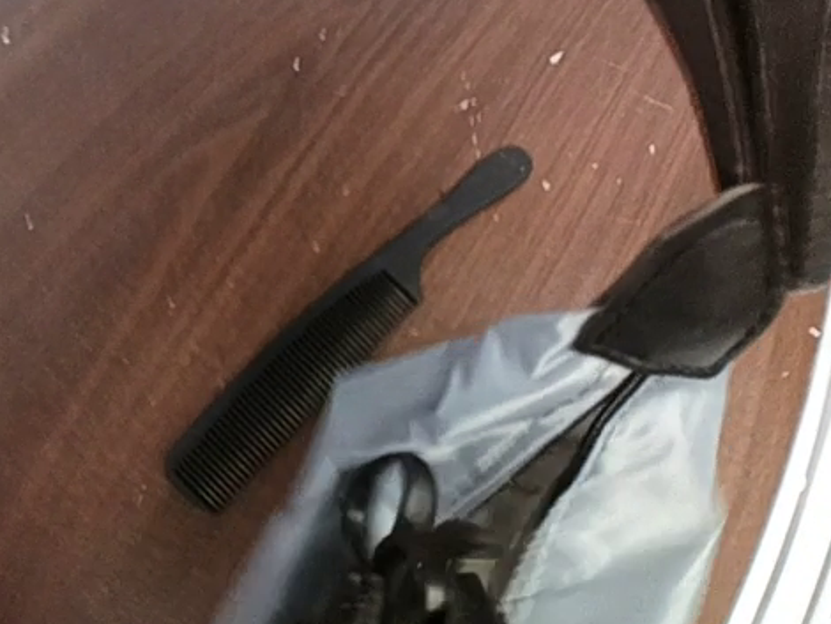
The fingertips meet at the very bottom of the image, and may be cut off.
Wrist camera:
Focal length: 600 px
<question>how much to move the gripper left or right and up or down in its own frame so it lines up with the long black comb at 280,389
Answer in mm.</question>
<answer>Left by 44 mm, down by 24 mm.</answer>
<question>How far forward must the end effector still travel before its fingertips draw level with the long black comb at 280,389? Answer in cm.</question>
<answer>10.2 cm.</answer>
